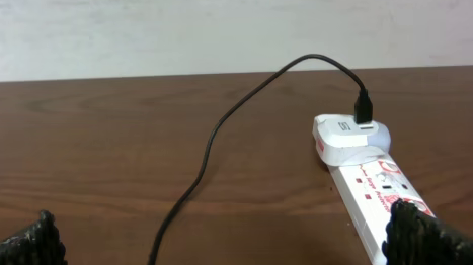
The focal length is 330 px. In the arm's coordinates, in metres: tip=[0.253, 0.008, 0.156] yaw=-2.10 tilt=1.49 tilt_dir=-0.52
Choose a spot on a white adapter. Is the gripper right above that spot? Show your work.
White adapter: at (352, 146)
Going straight down, the gripper lands: below the picture
Error right in the picture ~ 0.128 m
Error up in the picture ~ 0.206 m
Picture right, in the arm's axes = (cos(yaw), sin(yaw)) = (cos(-2.10), sin(-2.10)) = (-0.505, -0.863)
Picture up, in the arm's axes = (-sin(yaw), cos(yaw)) = (0.863, -0.505)
Move = error right * picture right + error up * picture up = 0.128 * (-0.505, -0.863) + 0.206 * (0.863, -0.505) = (0.113, -0.214) m
New position = tip + move = (0.253, 0.008) + (0.113, -0.214) = (0.366, -0.206) m
Distance to move = sqrt(0.113**2 + (-0.214)**2) = 0.242 m
Lined up (within 0.02 m)? 0.242 >= 0.02, so no
